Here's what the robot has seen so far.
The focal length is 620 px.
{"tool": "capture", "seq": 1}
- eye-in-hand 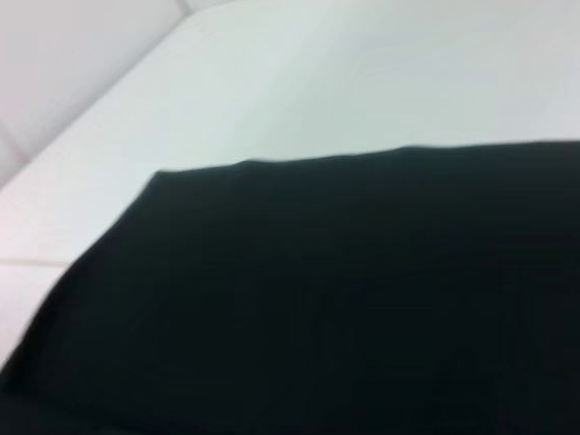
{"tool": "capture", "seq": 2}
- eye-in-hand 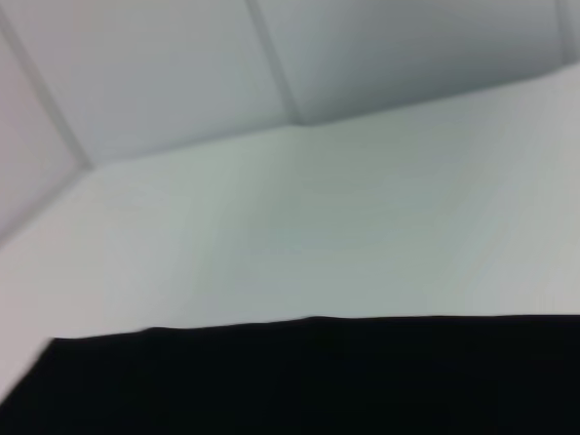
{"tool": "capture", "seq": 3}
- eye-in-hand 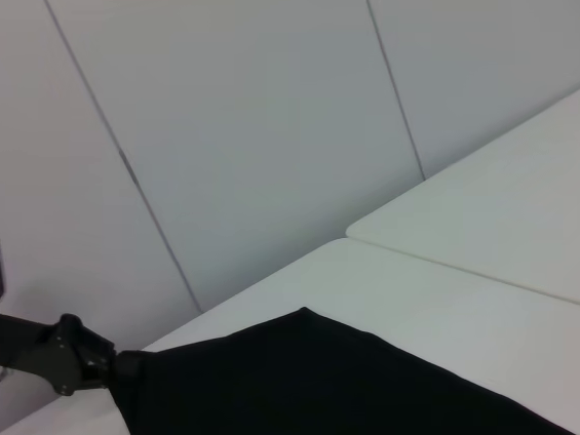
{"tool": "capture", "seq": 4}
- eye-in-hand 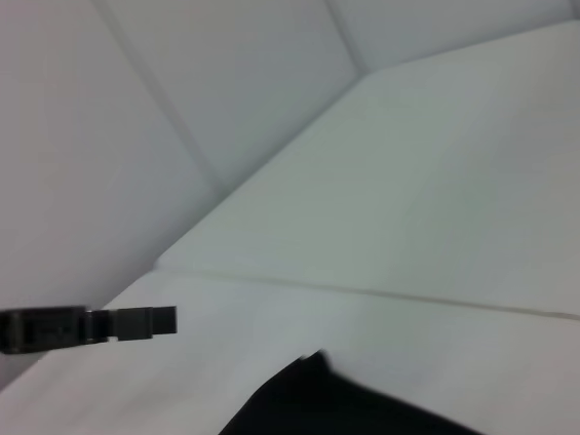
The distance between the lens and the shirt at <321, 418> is 447 millimeters.
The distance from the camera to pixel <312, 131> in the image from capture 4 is 1041 millimeters.
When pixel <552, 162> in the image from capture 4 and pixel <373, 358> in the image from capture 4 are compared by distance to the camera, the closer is pixel <373, 358> in the image from capture 4.
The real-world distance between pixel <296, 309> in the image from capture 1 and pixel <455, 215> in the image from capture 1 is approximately 123 millimeters.
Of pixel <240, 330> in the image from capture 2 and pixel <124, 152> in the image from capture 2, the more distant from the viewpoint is pixel <124, 152> in the image from capture 2.
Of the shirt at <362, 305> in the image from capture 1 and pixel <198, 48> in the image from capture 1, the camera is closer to the shirt at <362, 305> in the image from capture 1.
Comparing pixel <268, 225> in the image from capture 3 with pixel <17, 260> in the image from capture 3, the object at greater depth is pixel <268, 225> in the image from capture 3.
